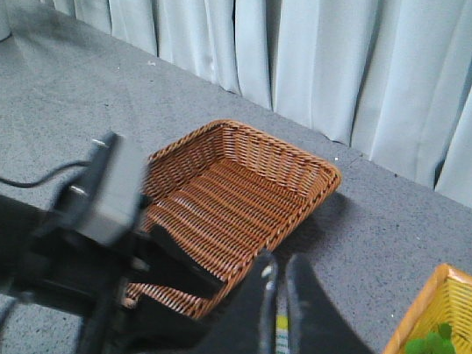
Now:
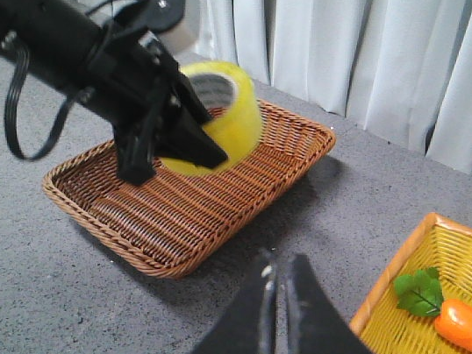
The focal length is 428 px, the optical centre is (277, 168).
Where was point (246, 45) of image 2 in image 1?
[248, 70]
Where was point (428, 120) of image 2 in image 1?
[437, 155]
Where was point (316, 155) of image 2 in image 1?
[320, 196]
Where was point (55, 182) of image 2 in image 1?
hidden
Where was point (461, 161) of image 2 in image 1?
[471, 198]
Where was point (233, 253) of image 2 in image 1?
hidden
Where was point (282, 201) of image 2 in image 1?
[285, 245]
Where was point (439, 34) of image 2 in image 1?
[450, 69]
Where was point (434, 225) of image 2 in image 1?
[446, 278]
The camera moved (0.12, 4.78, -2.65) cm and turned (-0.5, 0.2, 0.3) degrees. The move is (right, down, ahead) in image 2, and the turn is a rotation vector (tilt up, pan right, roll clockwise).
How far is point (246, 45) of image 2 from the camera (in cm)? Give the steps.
In image 1: (248, 70)
Lens distortion: small
With the camera's turn undone = (248, 70) rotated by (0.5, -0.2, -0.3) degrees = (246, 66)
Parallax in y = 66 - 45 = 21 px
Pixels from centre = 66 - 168 = -102 px
Depth = (focal length * move down - pixels from centre * move ahead) / parallax = (428 * 4.78 - (-102) * (-2.65)) / 21 = (2045.84 - 270.3) / 21 = 1775.54 / 21 = 84.5 cm
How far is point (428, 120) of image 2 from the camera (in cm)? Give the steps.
In image 1: (437, 155)
Lens distortion: small
With the camera's turn undone = (437, 155) rotated by (0.5, -0.2, -0.3) degrees = (435, 150)
Parallax in y = 150 - 120 = 30 px
Pixels from centre = 150 - 168 = -18 px
Depth = (focal length * move down - pixels from centre * move ahead) / parallax = (428 * 4.78 - (-18) * (-2.65)) / 30 = (2045.84 - 47.7) / 30 = 1998.14 / 30 = 66.6 cm
